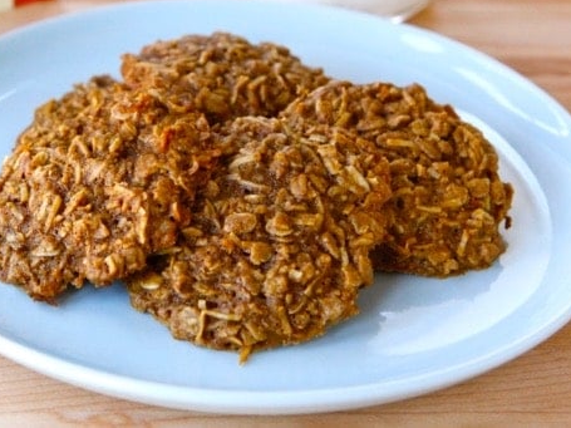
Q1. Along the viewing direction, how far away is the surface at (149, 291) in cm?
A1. about 52.5 centimeters

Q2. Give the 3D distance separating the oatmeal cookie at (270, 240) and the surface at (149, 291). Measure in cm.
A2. about 3.7 centimeters

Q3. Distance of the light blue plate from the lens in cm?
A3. about 51.9 centimeters

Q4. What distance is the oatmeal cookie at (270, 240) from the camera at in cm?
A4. about 51.8 centimeters

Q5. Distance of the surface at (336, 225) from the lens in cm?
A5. about 52.1 centimeters

